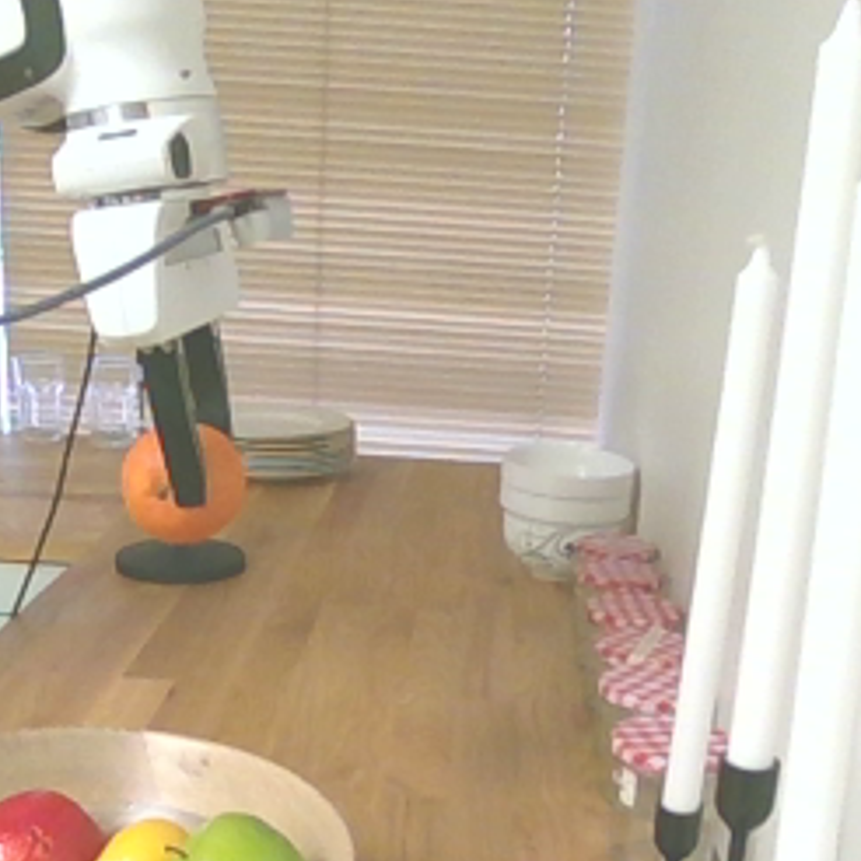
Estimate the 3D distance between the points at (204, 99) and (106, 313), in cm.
14.4
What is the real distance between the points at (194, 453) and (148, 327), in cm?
9.7
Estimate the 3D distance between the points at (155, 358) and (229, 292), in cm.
11.6
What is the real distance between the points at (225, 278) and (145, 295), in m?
0.159
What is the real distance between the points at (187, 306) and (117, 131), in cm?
9.9
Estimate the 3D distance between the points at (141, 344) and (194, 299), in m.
0.045
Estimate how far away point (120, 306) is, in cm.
72.5
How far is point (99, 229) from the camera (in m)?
0.719
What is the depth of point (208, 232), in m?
0.851
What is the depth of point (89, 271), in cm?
72.3
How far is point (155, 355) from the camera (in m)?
0.781
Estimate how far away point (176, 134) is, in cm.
73.9
